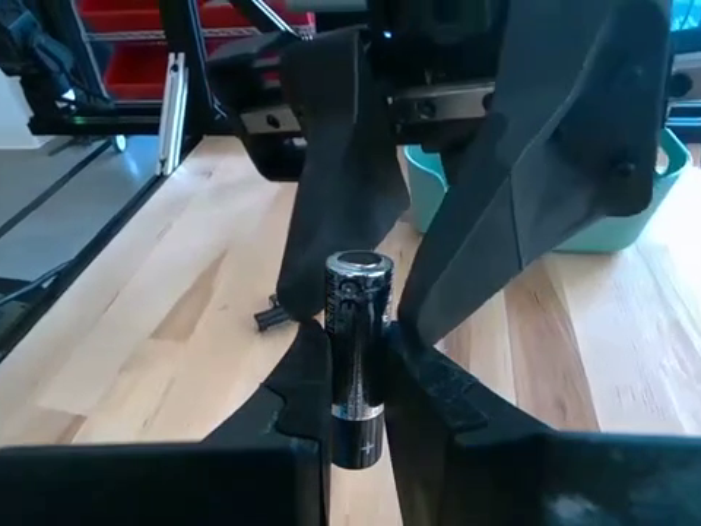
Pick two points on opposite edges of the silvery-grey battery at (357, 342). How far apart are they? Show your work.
Actual size: about 4.8 cm
Endpoints: (355, 468), (360, 250)
Size in the image = sqrt((360 - 355)^2 + (468 - 250)^2) = 218 px
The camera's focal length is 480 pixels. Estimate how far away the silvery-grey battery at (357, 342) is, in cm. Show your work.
Depth = focal length * actual size / size in the image = 480 * 4.8 / 218 = 10.6 cm
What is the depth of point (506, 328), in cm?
33.2
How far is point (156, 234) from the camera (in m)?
0.462
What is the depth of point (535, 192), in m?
0.107
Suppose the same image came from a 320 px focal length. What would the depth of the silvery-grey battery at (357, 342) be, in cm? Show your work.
Depth = focal length * actual size / size in the image = 320 * 4.8 / 218 = 7.0 cm
